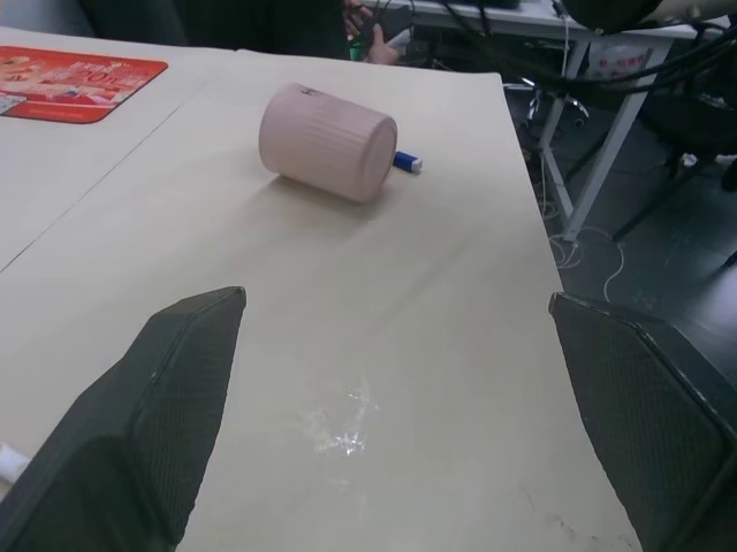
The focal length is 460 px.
farther item, the surface at (x=410, y=478) vs the surface at (x=65, y=237) - The surface at (x=65, y=237)
sensor-to-surface at (x=223, y=329) distance - 3.5 inches
the surface at (x=579, y=398) vs the surface at (x=717, y=478) closest - The surface at (x=717, y=478)
estimated depth of the surface at (x=282, y=242) - 13.8 inches
the surface at (x=717, y=478) → the surface at (x=253, y=217) length - 13.8 inches
distance from camera to the surface at (x=253, y=217) - 14.6 inches
